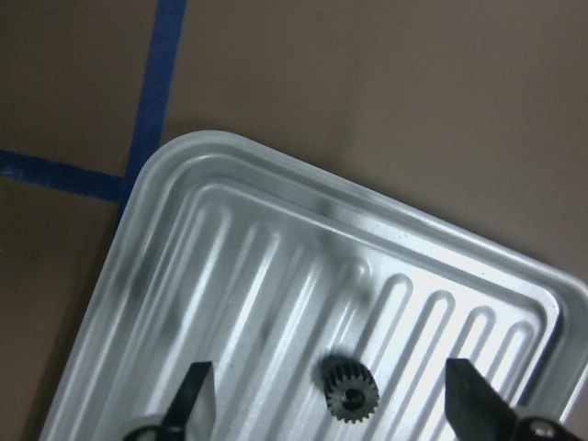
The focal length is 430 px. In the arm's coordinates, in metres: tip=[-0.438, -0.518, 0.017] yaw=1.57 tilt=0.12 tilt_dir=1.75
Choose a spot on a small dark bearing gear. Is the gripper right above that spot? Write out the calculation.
Small dark bearing gear: at (352, 395)
Going straight down, the gripper lands at: (319, 355)
Gap right in the picture ~ 0.012 m
Gap up in the picture ~ -0.016 m
Picture right, in the arm's axes = (cos(yaw), sin(yaw)) = (cos(1.57), sin(1.57)) = (0.001, 1.000)
Picture up, in the arm's axes = (-sin(yaw), cos(yaw)) = (-1.000, 0.001)
Move = gap right * picture right + gap up * picture up = 0.012 * (0.001, 1.000) + (-0.016) * (-1.000, 0.001) = (0.016, 0.012) m
New position = tip + move = (-0.438, -0.518) + (0.016, 0.012) = (-0.422, -0.506) m
Distance to move = sqrt(0.016**2 + 0.012**2) = 0.02000 m
Lined up (within 0.02 m)? 0.02000 >= 0.02, so no
